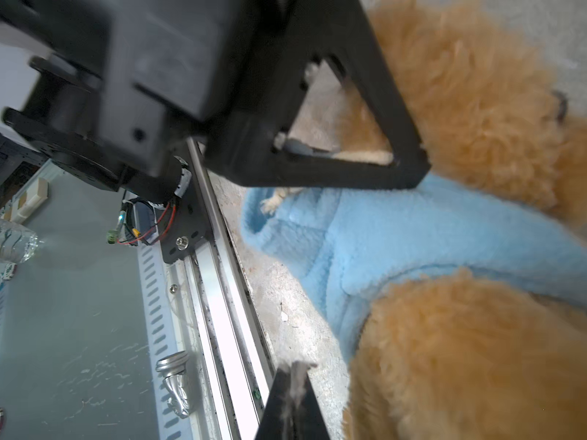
Is the distance from the camera to the surface at column 133, row 330 greater than the distance to the surface at column 36, row 53? (Y/N)
Y.
What's the z-distance of the surface at column 68, row 304 from the camera? Measure in millimeters. Number only.
355
Estimate how far from the lens the surface at column 43, row 357 is. Measure in millimeters. Number only.
341
Ranking the surface at column 181, row 226 and the surface at column 235, row 323 by distance from the camera, which comes out farther?
surface at column 181, row 226
Depth of the surface at column 194, row 226 from the viewer? Measure in millimeters. Number only.
288
What is the distance between the surface at column 68, row 304 and the surface at column 133, row 330, measured point to point? Measure in millimeters. Number only.
163
